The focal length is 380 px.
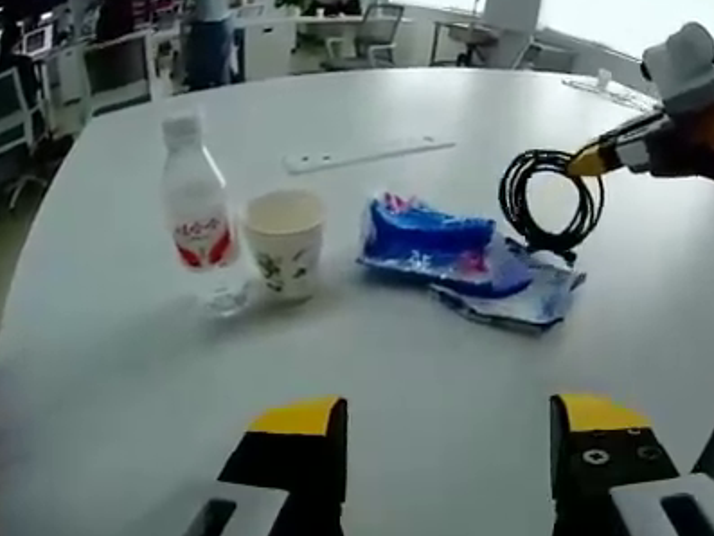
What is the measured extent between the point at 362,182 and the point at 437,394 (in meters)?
0.325

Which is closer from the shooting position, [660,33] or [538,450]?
[538,450]

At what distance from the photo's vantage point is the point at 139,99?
5.634 feet

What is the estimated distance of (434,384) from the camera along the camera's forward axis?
10.79 inches

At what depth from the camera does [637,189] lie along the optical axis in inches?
20.72

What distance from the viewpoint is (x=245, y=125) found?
67.9 cm

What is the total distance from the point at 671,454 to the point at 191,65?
3.062 metres

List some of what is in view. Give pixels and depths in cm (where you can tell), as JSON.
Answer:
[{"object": "table", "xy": [403, 398], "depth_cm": 26.6}, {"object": "tissue packs", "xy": [466, 258], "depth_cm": 34.8}, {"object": "cup", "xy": [285, 243], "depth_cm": 29.4}, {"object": "coiled black cable", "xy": [551, 200]}]

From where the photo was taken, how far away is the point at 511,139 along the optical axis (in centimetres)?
65.9

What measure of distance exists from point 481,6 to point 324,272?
3.481 metres

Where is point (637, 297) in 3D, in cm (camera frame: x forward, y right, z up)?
(33.0, 29.8, -3.9)

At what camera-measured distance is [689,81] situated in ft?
0.607

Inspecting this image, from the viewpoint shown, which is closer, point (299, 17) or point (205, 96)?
point (205, 96)

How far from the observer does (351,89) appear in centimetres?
89.2

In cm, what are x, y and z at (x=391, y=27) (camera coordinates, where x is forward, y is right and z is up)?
(263.9, 18.3, 192.6)

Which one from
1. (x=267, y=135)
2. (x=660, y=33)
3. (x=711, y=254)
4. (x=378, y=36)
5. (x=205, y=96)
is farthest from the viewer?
(x=378, y=36)

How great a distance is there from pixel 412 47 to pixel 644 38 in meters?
2.463

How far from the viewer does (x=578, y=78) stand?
1.419m
